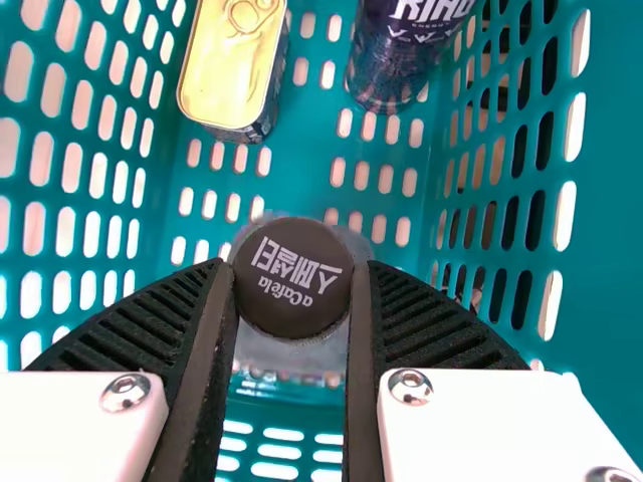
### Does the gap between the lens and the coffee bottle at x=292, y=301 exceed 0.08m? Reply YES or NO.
YES

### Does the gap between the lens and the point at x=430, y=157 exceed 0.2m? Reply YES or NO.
YES

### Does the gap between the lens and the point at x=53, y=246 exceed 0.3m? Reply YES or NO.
NO

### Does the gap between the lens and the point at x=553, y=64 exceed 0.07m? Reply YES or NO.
YES

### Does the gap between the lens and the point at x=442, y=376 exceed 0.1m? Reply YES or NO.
NO

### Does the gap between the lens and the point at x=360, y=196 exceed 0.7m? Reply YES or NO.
NO

